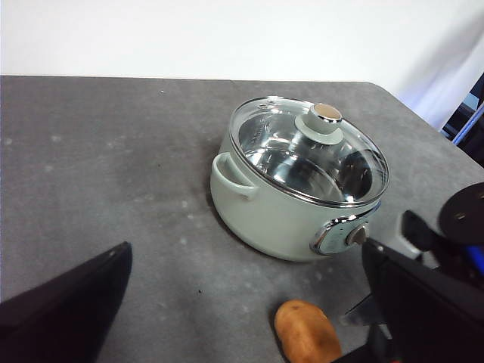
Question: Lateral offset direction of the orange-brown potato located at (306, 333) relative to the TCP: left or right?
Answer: right

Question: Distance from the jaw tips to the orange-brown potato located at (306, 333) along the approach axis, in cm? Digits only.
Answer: 18

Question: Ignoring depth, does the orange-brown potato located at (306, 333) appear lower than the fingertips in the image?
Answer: yes

